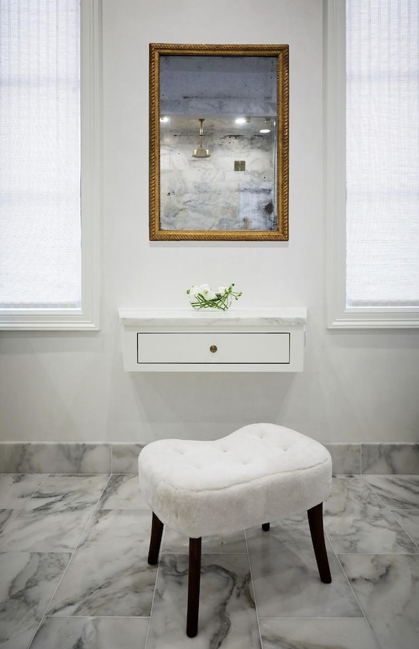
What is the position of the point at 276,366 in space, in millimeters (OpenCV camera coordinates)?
(303, 192, 2009)

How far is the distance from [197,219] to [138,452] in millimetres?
1249

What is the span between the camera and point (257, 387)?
7.59 feet

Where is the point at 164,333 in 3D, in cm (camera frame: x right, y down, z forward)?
(-20, 4, 199)

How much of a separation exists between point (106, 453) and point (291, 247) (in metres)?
1.44

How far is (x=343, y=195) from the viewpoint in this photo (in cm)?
226

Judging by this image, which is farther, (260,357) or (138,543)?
(260,357)

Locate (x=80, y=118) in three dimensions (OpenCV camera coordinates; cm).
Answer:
(-65, -104, 223)

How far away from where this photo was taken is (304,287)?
2297 millimetres

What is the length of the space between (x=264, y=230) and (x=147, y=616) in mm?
1721

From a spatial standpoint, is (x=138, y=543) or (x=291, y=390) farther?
(x=291, y=390)

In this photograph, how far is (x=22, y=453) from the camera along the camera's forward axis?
2.30 meters

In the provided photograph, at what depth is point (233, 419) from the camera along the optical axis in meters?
2.32

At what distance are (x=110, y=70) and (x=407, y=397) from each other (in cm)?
228

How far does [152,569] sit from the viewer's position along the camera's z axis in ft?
4.91

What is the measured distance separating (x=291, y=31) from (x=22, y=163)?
1518 mm

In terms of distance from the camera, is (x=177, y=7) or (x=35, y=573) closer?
(x=35, y=573)

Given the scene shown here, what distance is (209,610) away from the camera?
4.28 ft

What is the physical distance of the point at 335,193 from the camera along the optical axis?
2.26m

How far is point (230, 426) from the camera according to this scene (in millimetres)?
2318

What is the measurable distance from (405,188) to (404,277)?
461 millimetres
